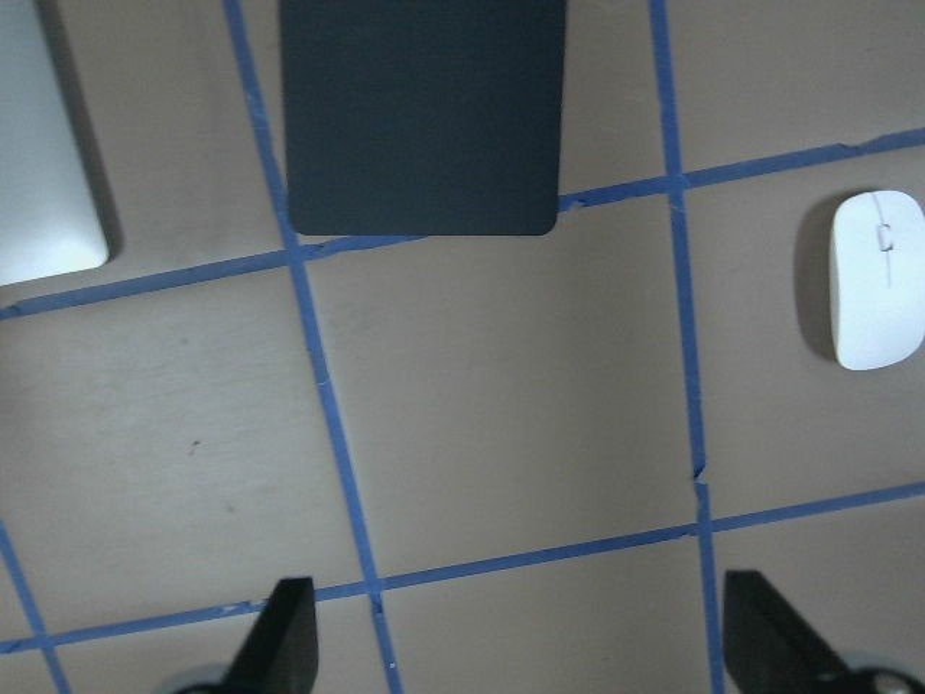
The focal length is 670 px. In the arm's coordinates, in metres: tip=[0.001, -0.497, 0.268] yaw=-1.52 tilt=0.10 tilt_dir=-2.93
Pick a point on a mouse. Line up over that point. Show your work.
Mouse: pixel (878, 224)
Where the gripper would land: (477, 345)
Gap right in the picture ≈ 0.238 m
Gap up in the picture ≈ 0.071 m
Picture right, in the arm's axes = (cos(yaw), sin(yaw)) = (cos(-1.52), sin(-1.52)) = (0.051, -0.999)
Picture up, in the arm's axes = (-sin(yaw), cos(yaw)) = (0.999, 0.051)
Move = gap right · picture right + gap up · picture up = 0.238 · (0.051, -0.999) + 0.071 · (0.999, 0.051) = (0.083, -0.234) m
New position = tip + move = (0.001, -0.497) + (0.083, -0.234) = (0.084, -0.731) m
Length of the move = √(0.083² + (-0.234)²) = 0.248 m
Lined up to begin with (within 0.02 m)? 0.248 ≥ 0.02, so no
